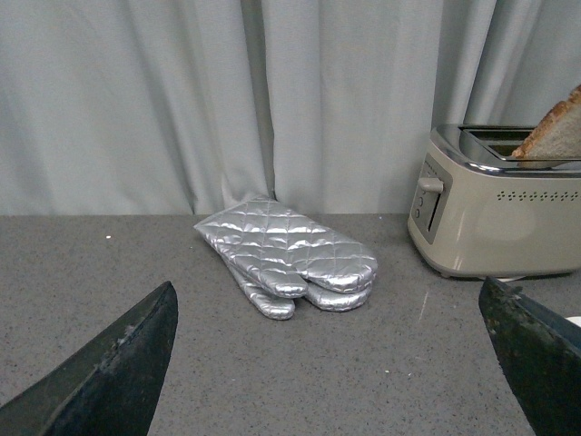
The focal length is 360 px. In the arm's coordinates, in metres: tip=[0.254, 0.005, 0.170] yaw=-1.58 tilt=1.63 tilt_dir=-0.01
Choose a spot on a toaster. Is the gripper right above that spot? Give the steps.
Toaster: at (495, 213)
Going straight down, the gripper lands: below the image
Offset right in the image ~ 0.254 m
Offset up in the image ~ 0.332 m
Image right, in the arm's axes = (cos(yaw), sin(yaw)) = (cos(-1.58), sin(-1.58)) = (-0.009, -1.000)
Image up, in the arm's axes = (-sin(yaw), cos(yaw)) = (1.000, -0.009)
Move = offset right * image right + offset up * image up = 0.254 * (-0.009, -1.000) + 0.332 * (1.000, -0.009) = (0.330, -0.257) m
Goal = tip + move = (0.254, 0.005) + (0.330, -0.257) = (0.584, -0.252) m
Distance to move = sqrt(0.330**2 + (-0.257)**2) = 0.418 m
Lined up (within 0.02 m)? 0.418 >= 0.02, so no
